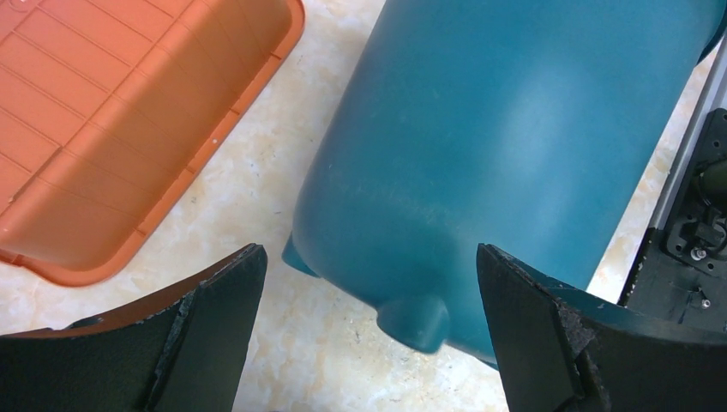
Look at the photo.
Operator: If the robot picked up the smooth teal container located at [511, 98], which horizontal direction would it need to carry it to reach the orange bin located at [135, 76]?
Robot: left
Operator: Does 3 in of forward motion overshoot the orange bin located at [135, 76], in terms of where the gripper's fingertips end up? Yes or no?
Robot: No
